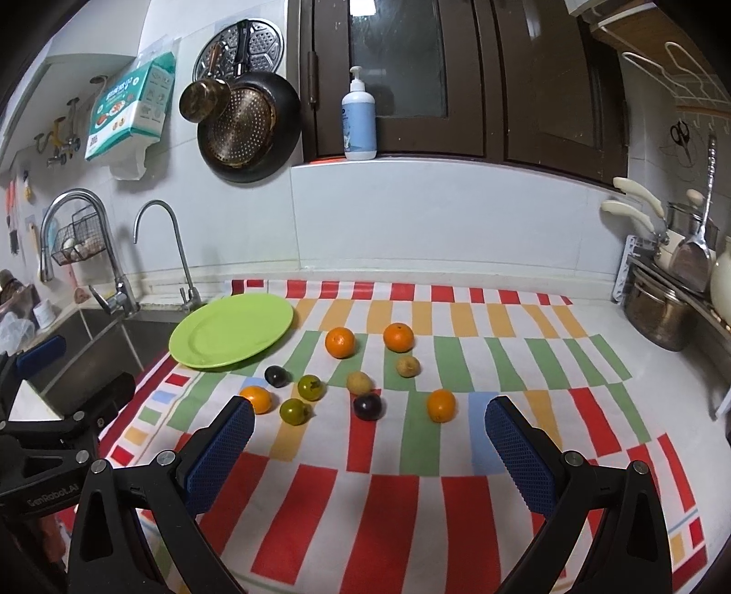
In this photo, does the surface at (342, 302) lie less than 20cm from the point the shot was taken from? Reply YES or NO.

NO.

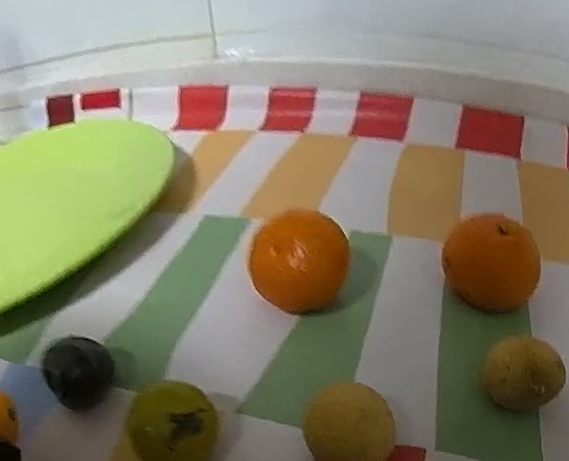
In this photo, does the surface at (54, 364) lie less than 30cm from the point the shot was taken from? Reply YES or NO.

YES.

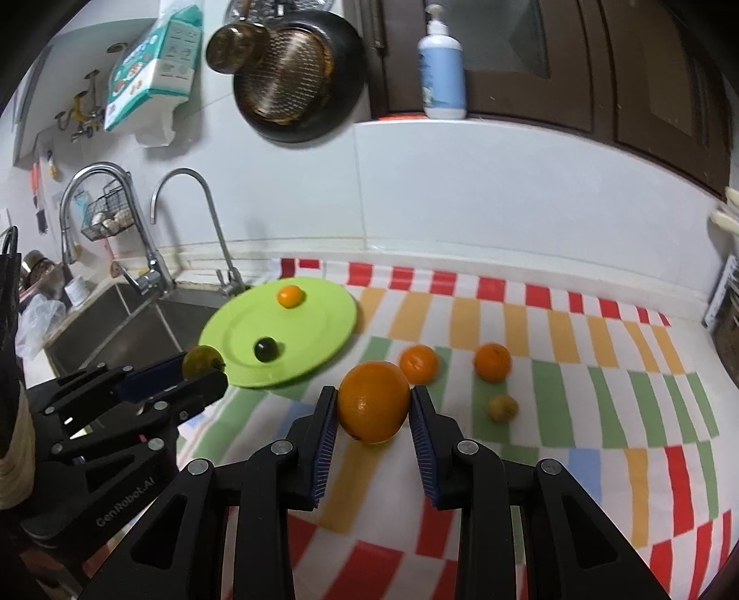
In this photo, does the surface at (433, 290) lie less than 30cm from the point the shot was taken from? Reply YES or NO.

NO.

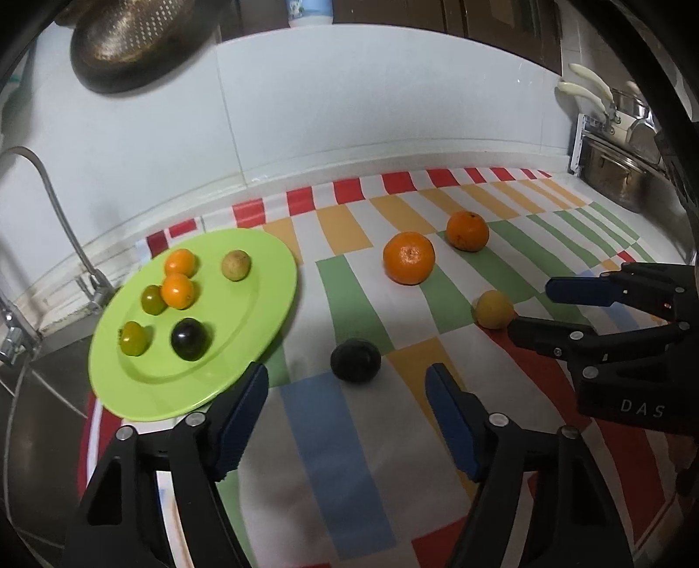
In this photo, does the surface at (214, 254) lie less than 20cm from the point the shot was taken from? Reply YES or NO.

NO.

